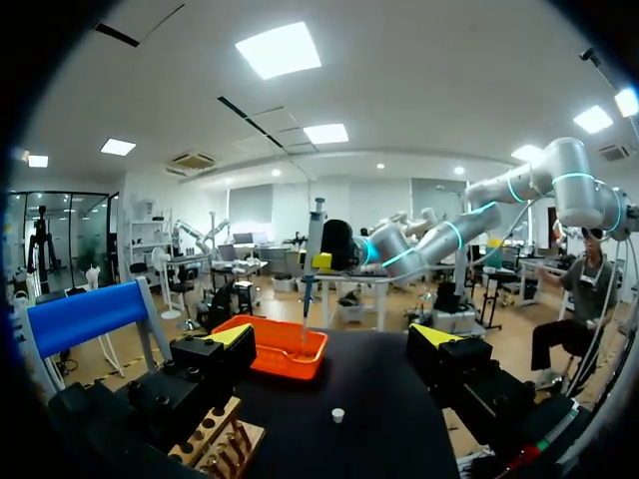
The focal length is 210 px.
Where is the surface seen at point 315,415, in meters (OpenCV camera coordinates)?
(-0.029, 0.321, 0.318)

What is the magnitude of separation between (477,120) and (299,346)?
3.156 meters

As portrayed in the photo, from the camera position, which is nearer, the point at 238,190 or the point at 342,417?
the point at 342,417

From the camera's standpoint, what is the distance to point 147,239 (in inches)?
130.62

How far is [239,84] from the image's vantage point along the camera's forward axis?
1488 mm

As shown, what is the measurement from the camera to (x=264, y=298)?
11.058ft

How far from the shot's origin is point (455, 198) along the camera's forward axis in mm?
4680

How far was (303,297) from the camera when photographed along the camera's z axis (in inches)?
137.22

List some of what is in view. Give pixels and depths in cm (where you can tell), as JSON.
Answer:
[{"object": "bin", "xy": [285, 349]}, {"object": "pipette", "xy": [312, 240], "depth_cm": 38.2}, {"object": "stopper", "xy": [338, 413], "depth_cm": 30.0}]

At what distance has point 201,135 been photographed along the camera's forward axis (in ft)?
7.861

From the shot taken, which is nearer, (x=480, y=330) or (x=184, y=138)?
(x=480, y=330)

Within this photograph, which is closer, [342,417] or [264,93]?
[342,417]

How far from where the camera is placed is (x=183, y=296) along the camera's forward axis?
2.167 m

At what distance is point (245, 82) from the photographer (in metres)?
1.477

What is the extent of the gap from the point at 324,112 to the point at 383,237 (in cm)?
241.0

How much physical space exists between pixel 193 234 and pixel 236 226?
3505 millimetres

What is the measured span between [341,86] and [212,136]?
80.95 inches

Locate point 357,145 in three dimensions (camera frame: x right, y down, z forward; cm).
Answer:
(49.3, -183.4, 337.7)
